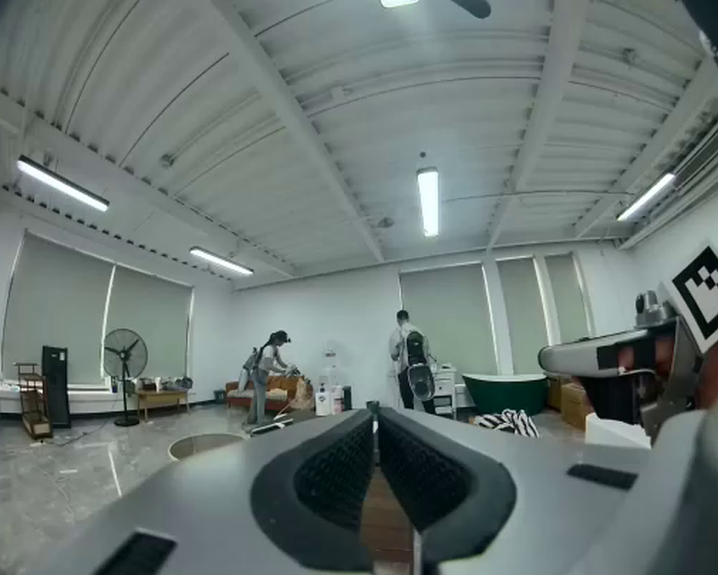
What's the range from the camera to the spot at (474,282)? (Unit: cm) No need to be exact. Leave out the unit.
346
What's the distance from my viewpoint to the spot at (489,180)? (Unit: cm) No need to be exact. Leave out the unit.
204
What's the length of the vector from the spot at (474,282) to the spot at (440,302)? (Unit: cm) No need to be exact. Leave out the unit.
71
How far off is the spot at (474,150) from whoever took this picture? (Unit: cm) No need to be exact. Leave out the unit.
168
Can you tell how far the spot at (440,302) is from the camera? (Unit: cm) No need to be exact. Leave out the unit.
356
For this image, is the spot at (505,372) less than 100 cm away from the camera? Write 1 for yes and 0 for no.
0
